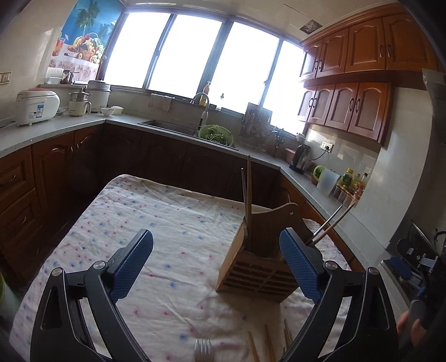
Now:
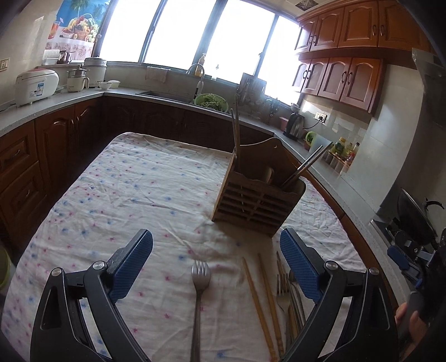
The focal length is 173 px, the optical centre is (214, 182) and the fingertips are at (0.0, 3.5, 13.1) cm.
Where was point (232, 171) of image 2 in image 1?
[242, 249]
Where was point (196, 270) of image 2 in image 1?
[199, 350]
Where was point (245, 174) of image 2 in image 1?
[256, 249]
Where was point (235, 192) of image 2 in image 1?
[243, 269]
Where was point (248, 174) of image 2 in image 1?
[259, 246]
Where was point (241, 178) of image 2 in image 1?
[251, 257]
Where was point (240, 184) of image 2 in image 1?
[250, 262]
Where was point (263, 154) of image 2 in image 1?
[276, 221]
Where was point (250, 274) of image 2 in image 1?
[255, 348]
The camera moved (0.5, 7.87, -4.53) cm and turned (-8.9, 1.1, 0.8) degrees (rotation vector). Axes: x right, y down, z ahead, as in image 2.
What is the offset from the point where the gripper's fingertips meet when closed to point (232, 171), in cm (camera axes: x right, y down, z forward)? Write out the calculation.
In image 1: (242, 249)
Lens distortion: too large to triangulate
Depth by eye ~ 28.5 cm
Right of the camera ~ 2.9 cm
Down from the camera ~ -2.0 cm
Offset = (right, down, depth) - fingertips = (2.9, -2.0, 28.5) - (0.0, 3.5, 13.1) = (2.9, -5.5, 15.4) cm
If I closed now, would that point be between the fingertips? no
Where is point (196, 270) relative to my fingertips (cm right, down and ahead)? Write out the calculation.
In image 1: (199, 350)
Lens distortion: too large to triangulate
Depth by eye ~ 22.8 cm
Right of the camera ~ -2.6 cm
Down from the camera ~ 12.9 cm
Offset = (right, down, depth) - fingertips = (-2.6, 12.9, 22.8) - (0.0, 3.5, 13.1) = (-2.6, 9.4, 9.7) cm
If I closed now, would that point be between the fingertips? no
